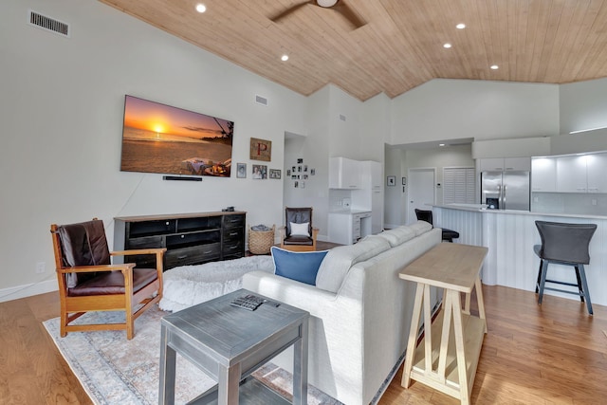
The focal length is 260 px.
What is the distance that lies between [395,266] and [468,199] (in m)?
7.32

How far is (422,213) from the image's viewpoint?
4812 mm

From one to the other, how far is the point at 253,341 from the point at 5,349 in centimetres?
234

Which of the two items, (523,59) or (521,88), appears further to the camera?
(521,88)

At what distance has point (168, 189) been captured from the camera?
14.1 feet

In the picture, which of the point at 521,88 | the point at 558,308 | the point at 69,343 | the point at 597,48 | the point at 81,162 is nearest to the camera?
the point at 69,343

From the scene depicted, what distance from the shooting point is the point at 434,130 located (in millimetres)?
6902

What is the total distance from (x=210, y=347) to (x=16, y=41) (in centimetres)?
415

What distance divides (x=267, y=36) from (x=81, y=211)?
3.92 m

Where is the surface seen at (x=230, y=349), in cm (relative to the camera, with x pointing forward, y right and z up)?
(103, -28, -58)

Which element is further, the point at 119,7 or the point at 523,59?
the point at 523,59

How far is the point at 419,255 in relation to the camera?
7.31 ft

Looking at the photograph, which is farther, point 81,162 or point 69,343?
point 81,162

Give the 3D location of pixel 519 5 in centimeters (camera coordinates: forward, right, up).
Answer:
(344, 281, 257)

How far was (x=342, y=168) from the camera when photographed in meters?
6.45

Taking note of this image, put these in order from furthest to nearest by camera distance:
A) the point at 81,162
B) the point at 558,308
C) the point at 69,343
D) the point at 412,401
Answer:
the point at 81,162 > the point at 558,308 > the point at 69,343 > the point at 412,401

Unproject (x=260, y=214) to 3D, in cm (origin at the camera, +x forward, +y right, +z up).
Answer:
(575, -94, -27)

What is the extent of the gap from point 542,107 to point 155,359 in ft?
26.0

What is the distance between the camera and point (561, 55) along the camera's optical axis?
444cm

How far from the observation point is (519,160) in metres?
5.46

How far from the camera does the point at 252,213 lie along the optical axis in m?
5.61

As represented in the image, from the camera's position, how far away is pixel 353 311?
137 cm

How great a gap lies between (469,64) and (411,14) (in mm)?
2318
